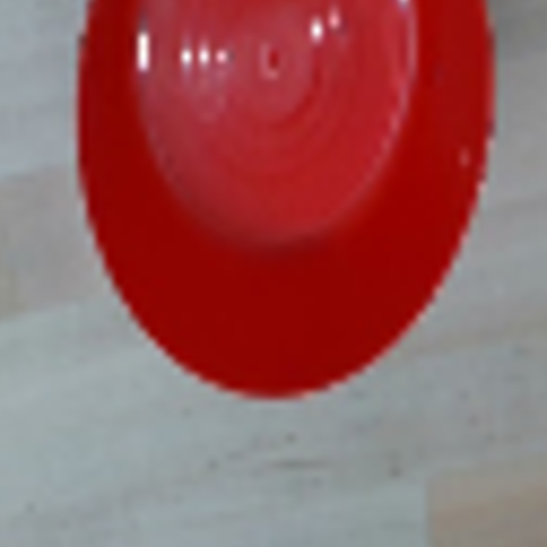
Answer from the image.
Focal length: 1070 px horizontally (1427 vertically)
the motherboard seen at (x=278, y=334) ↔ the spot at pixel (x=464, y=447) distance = motherboard not found
pixel of the red bowl = (x=290, y=99)
camera depth of the spot at pixel (x=151, y=204) = 33.2 centimetres
